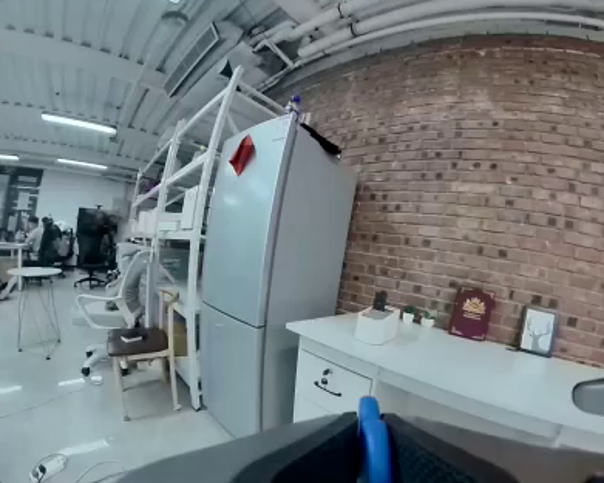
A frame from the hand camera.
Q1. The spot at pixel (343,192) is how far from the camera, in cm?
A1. 125.8 cm.

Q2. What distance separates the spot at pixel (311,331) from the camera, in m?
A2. 0.744 m.

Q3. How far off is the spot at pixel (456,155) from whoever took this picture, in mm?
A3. 1025 mm.

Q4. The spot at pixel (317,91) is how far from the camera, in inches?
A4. 75.1 in.

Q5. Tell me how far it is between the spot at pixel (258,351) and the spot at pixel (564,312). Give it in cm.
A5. 132.3 cm.

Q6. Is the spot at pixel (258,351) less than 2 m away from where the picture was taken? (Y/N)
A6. Y.

